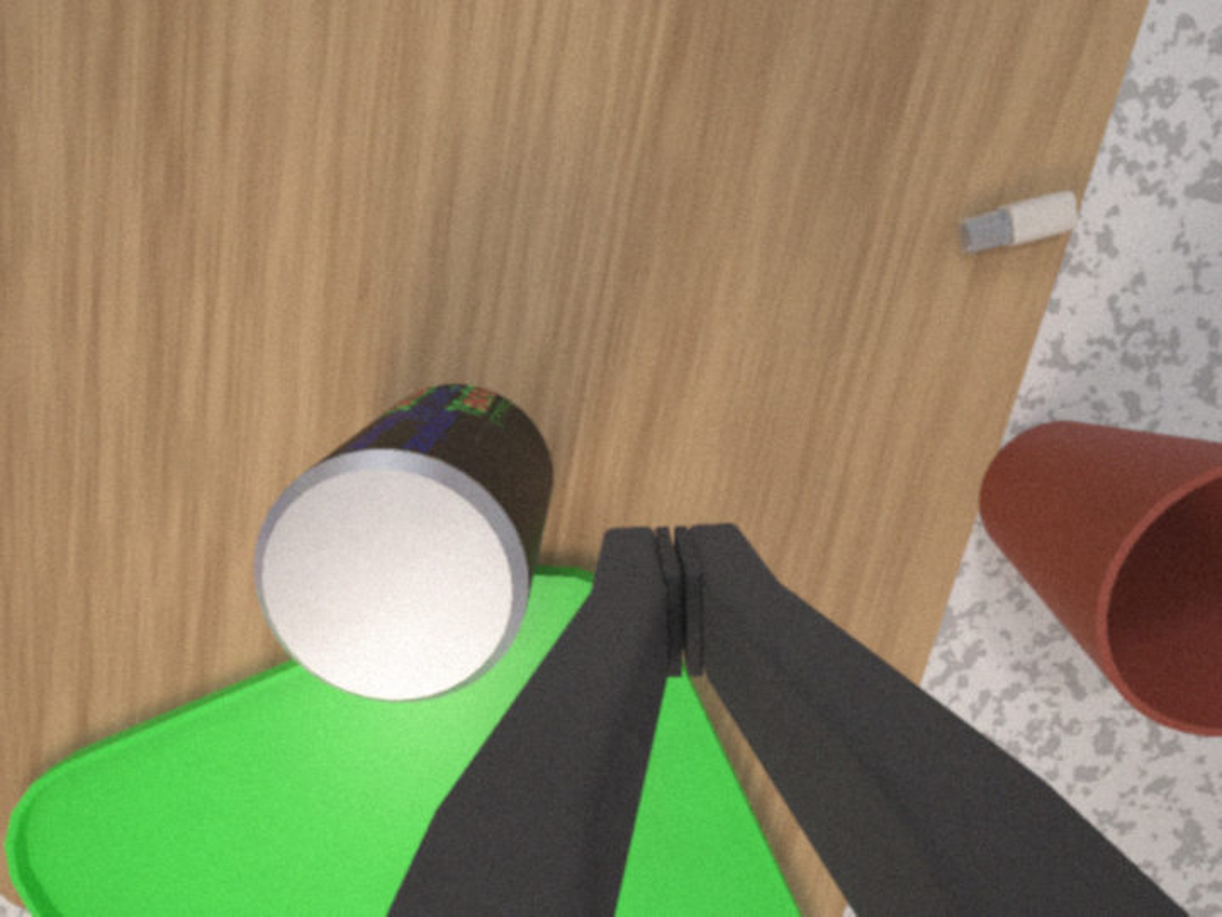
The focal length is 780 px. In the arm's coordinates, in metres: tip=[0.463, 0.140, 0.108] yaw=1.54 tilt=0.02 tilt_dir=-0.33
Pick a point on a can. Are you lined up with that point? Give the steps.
Can: at (409, 547)
Going straight down, the gripper lands at: (636, 392)
Gap right in the picture ≈ -0.063 m
Gap up in the picture ≈ -0.019 m
Picture right, in the arm's axes = (cos(yaw), sin(yaw)) = (cos(1.54), sin(1.54)) = (0.031, 1.000)
Picture up, in the arm's axes = (-sin(yaw), cos(yaw)) = (-1.000, 0.031)
Move = gap right × picture right + gap up × picture up = -0.063 × (0.031, 1.000) + (-0.019) × (-1.000, 0.031) = (0.017, -0.064) m
New position = tip + move = (0.463, 0.140) + (0.017, -0.064) = (0.480, 0.076) m
Length of the move = √(0.017² + (-0.064)²) = 0.066 m
Lined up (within 0.02 m)? 0.066 ≥ 0.02, so no
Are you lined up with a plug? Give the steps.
Plug: at (1019, 223)
Going straight down, the gripper lands at: (636, 392)
Gap right in the picture ≈ 0.136 m
Gap up in the picture ≈ 0.058 m
Picture right, in the arm's axes = (cos(yaw), sin(yaw)) = (cos(1.54), sin(1.54)) = (0.031, 1.000)
Picture up, in the arm's axes = (-sin(yaw), cos(yaw)) = (-1.000, 0.031)
Move = gap right × picture right + gap up × picture up = 0.136 × (0.031, 1.000) + 0.058 × (-1.000, 0.031) = (-0.054, 0.138) m
New position = tip + move = (0.463, 0.140) + (-0.054, 0.138) = (0.409, 0.278) m
Length of the move = √((-0.054)² + 0.138²) = 0.148 m
Lined up (within 0.02 m)? 0.148 ≥ 0.02, so no
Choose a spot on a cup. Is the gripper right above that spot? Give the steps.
Cup: at (1081, 537)
Going straight down, the gripper lands at: (636, 392)
Gap right in the picture ≈ 0.130 m
Gap up in the picture ≈ -0.034 m
Picture right, in the arm's axes = (cos(yaw), sin(yaw)) = (cos(1.54), sin(1.54)) = (0.031, 1.000)
Picture up, in the arm's axes = (-sin(yaw), cos(yaw)) = (-1.000, 0.031)
Move = gap right × picture right + gap up × picture up = 0.130 × (0.031, 1.000) + (-0.034) × (-1.000, 0.031) = (0.038, 0.129) m
New position = tip + move = (0.463, 0.140) + (0.038, 0.129) = (0.501, 0.269) m
Length of the move = √(0.038² + 0.129²) = 0.134 m
Lined up (within 0.02 m)? 0.134 ≥ 0.02, so no
